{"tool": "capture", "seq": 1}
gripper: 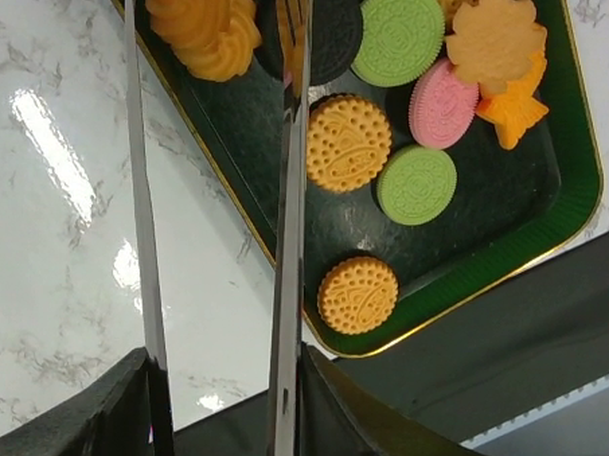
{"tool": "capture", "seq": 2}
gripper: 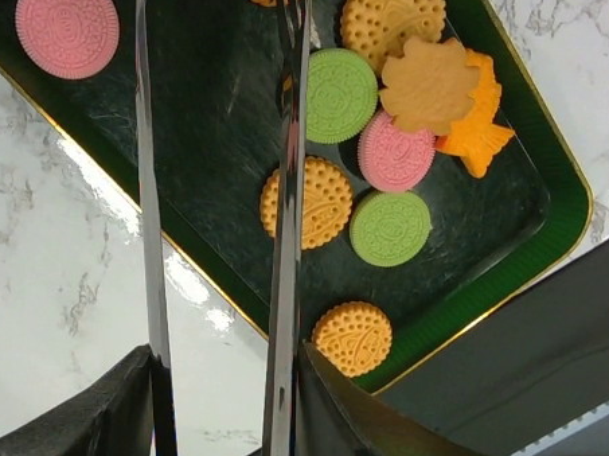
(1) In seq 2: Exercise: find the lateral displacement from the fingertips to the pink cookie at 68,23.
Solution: Left: 6.9cm
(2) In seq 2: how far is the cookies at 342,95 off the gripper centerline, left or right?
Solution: Right: 5.5cm
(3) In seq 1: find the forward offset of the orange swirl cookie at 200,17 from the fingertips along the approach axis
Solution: 14.6cm
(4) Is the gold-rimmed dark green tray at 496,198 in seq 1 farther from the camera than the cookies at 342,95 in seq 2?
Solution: Yes
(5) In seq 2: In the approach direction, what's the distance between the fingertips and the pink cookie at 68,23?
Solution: 15.6cm
